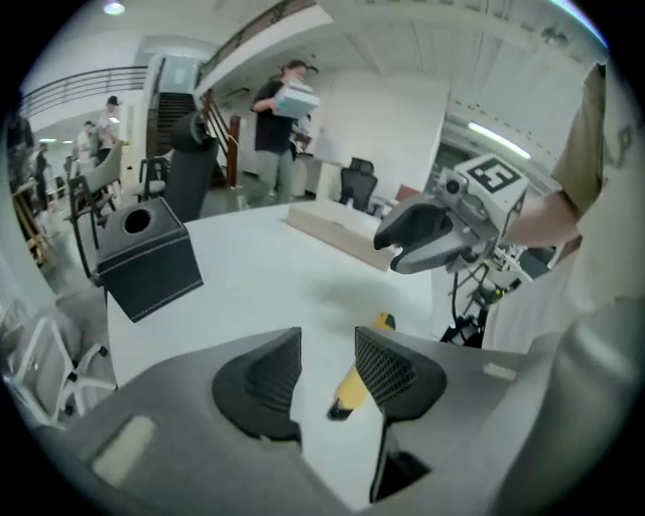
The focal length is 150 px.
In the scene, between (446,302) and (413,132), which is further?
(413,132)

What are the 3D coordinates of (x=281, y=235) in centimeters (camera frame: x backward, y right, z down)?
(-39.2, -11.3, -4.8)

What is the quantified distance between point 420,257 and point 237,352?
16.4 cm

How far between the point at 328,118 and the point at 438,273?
3205mm

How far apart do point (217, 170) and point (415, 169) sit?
137.82 inches

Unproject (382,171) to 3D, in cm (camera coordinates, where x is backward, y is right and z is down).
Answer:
(-215.6, 92.9, -130.1)

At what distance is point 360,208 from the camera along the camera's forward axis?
77.59 inches

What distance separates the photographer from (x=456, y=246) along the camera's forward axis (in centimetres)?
12.6

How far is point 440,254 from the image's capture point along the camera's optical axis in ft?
0.422

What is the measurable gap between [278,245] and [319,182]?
2374mm

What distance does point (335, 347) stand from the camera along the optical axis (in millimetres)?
180

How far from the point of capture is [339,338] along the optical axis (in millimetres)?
192

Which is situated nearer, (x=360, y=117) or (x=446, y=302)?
(x=446, y=302)

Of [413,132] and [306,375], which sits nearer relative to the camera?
[306,375]

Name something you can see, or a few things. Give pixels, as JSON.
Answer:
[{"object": "knife", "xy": [353, 388]}]

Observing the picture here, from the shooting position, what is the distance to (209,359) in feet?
0.177

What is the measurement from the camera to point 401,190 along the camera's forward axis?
208.4 centimetres

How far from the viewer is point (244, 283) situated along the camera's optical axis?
0.230 meters
